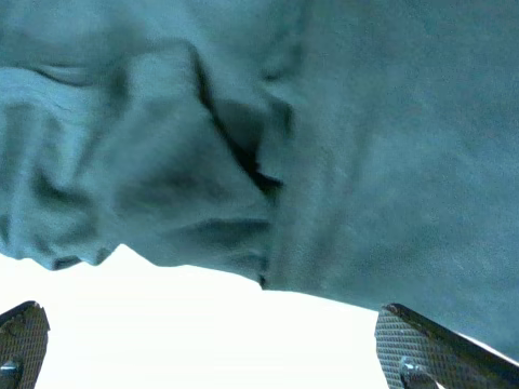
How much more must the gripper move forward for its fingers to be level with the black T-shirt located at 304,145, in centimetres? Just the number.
10.4
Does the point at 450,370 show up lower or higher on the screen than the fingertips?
lower
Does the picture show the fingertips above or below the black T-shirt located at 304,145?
below
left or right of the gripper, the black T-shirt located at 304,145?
right
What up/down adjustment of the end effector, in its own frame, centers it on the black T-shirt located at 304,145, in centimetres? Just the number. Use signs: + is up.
+1.8
